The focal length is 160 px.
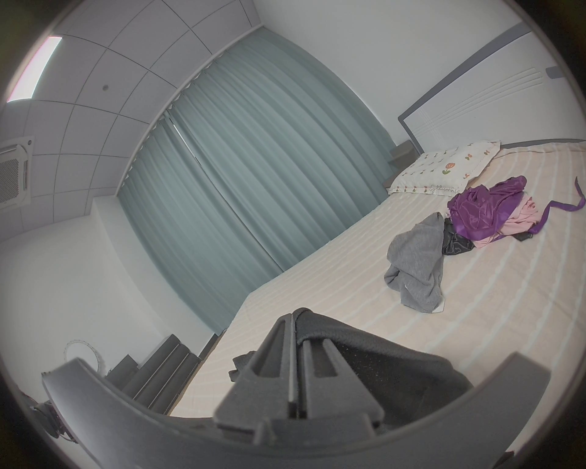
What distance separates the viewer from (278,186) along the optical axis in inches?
56.99

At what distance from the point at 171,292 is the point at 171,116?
2385mm

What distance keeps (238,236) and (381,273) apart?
1.421 m

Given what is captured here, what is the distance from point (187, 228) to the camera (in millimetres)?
1673

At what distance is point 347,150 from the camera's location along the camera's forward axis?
1322 millimetres

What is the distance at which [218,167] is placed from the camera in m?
1.466

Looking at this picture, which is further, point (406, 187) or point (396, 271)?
point (406, 187)

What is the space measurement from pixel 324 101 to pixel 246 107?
77.8 cm

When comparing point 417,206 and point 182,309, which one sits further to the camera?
point 182,309

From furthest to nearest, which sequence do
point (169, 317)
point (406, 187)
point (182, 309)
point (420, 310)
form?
point (182, 309)
point (169, 317)
point (406, 187)
point (420, 310)

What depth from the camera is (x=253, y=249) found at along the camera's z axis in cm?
162.8

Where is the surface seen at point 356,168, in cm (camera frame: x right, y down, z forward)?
(59.5, -62.0, 135.5)

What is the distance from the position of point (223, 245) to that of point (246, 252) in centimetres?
27.6

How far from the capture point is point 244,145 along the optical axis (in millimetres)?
1387

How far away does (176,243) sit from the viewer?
5.753ft

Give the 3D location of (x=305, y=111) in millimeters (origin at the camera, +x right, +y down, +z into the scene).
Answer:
(122, -1169, 1259)

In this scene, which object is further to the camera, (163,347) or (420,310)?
(163,347)

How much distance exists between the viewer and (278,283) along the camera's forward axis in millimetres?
1154

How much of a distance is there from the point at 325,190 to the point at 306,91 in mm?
1036

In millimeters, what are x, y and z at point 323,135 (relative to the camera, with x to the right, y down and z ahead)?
(290, -918, 1293)

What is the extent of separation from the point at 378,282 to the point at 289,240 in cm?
114.0

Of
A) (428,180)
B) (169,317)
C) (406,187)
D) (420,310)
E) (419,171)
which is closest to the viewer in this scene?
(420,310)

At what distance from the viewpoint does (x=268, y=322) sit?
71.7cm
